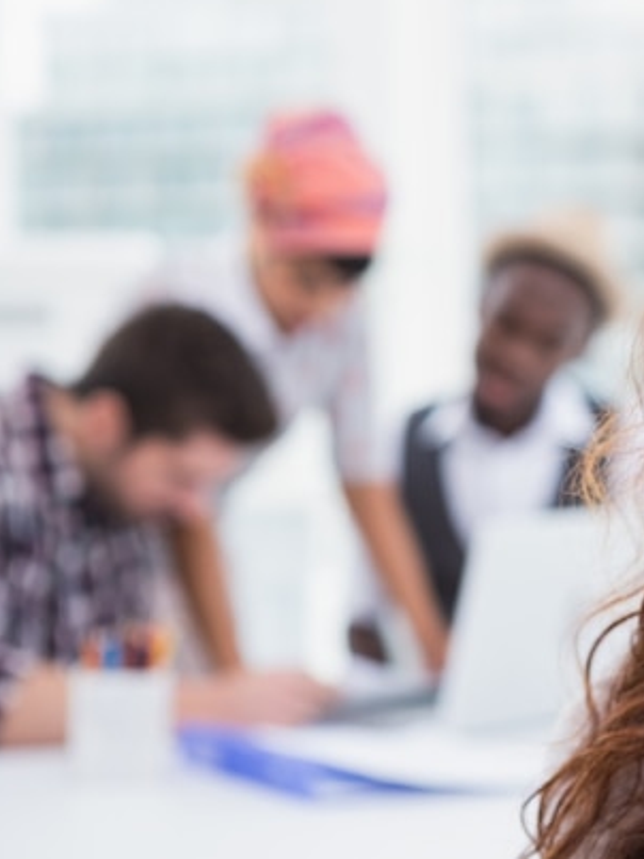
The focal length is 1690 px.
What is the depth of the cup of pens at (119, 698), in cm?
226.2
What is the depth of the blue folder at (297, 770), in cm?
221.7
